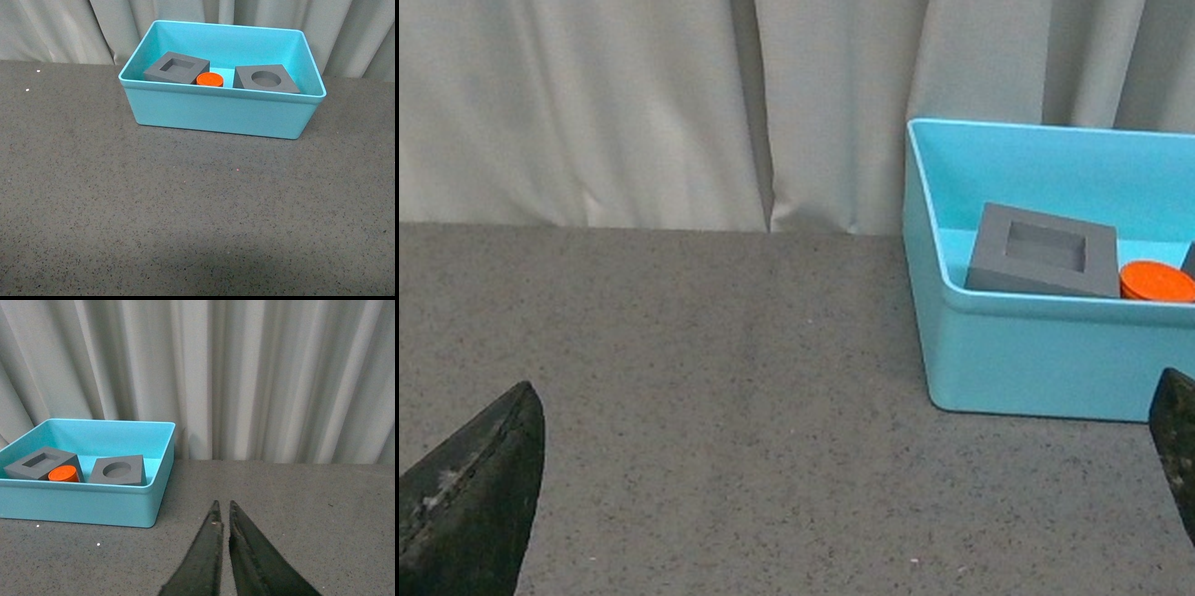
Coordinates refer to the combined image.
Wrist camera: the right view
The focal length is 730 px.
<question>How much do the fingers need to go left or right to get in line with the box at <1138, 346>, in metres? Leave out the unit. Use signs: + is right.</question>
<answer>0.203</answer>
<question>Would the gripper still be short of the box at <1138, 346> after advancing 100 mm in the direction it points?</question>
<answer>Yes</answer>
